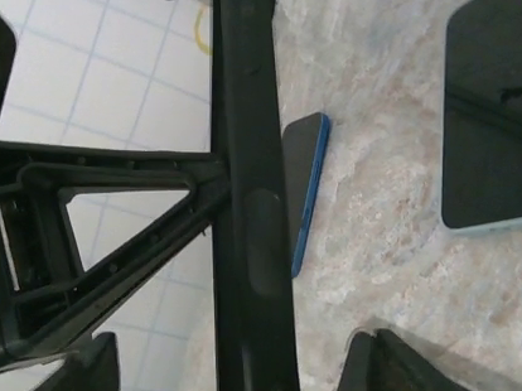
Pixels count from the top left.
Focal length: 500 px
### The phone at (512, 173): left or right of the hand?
right

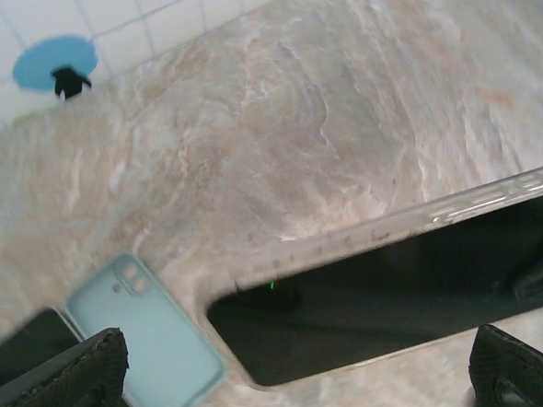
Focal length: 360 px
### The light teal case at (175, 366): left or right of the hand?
left

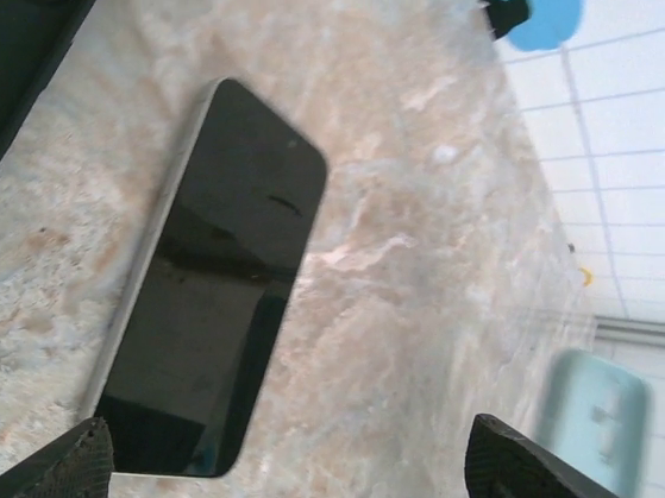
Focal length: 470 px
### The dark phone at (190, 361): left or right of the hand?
left

